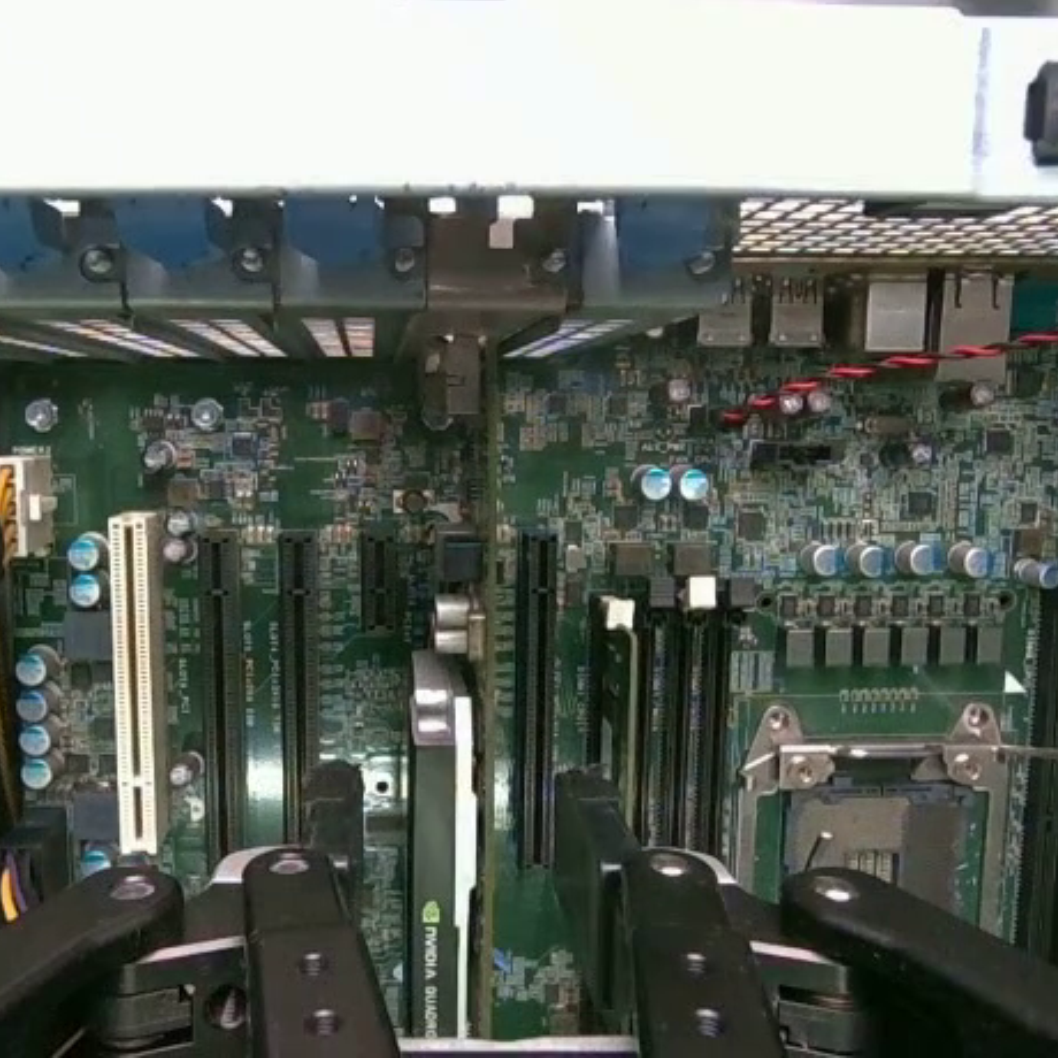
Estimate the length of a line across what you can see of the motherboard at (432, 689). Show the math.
Physical size ≈ 27.2 cm
Endpoints: (21, 719), (1040, 647)
Apparent size = √((1040 − 21)² + (719 − 647)²) = 1022 px
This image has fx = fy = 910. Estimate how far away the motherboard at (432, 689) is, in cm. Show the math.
Depth = focal length × physical size / apparent size = 910 × 27.2 / 1022 = 24.2 cm
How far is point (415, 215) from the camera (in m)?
0.122
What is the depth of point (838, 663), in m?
0.237
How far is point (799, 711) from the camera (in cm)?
24.4
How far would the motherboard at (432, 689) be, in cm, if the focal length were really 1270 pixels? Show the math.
Depth = focal length × physical size / apparent size = 1270 × 27.2 / 1022 = 33.8 cm
